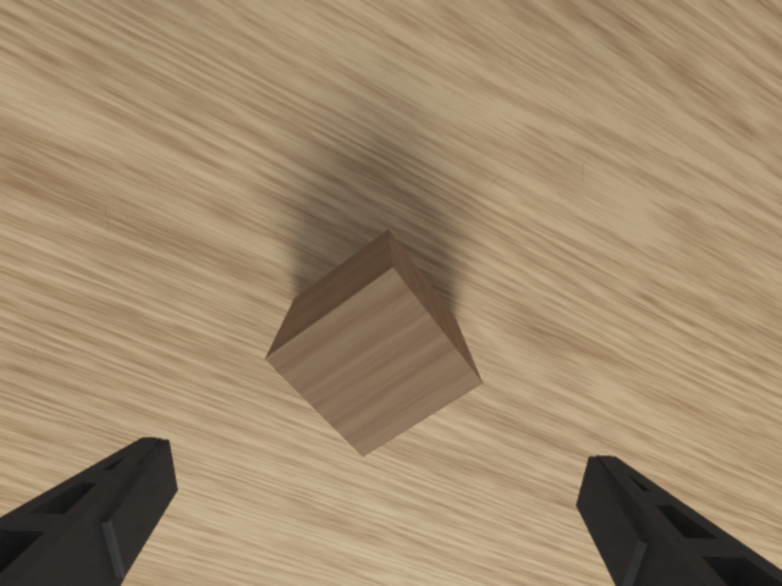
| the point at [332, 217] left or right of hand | left |
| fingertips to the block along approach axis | 0.035 metres |
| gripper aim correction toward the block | 0.002 metres to the left, then 0.015 metres up |
